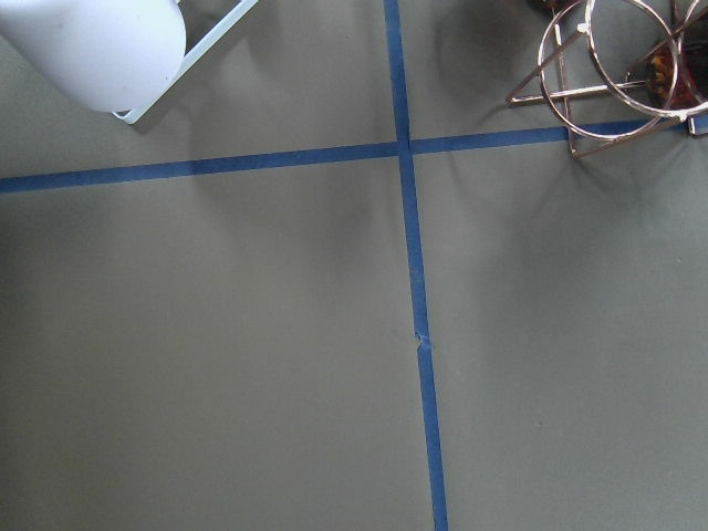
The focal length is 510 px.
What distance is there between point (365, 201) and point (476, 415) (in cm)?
17.1

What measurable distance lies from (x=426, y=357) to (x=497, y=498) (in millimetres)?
115

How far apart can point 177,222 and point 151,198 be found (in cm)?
2.4

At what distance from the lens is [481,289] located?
1.193ft

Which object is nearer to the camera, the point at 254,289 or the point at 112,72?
the point at 112,72

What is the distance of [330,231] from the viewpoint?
35.7cm

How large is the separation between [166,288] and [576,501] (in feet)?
1.083

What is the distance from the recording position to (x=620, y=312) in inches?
14.52

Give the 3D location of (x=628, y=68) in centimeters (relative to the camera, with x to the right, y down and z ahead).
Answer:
(19.4, -14.2, 36.3)

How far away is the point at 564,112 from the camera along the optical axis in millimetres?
361

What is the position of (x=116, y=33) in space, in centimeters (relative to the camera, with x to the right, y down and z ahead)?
(-10.5, -10.4, 22.6)

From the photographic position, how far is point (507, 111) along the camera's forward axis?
14.18 inches

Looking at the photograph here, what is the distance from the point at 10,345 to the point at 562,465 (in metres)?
0.396

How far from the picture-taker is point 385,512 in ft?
1.201

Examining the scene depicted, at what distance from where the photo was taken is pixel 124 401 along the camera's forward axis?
0.355m

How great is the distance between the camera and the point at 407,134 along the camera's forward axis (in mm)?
357

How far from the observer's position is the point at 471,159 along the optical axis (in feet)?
1.181

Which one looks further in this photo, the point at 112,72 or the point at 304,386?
the point at 304,386

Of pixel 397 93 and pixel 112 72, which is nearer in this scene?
pixel 112 72

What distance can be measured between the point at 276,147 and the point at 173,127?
0.071m

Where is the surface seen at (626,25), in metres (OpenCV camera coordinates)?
(0.192, -0.172, 0.362)
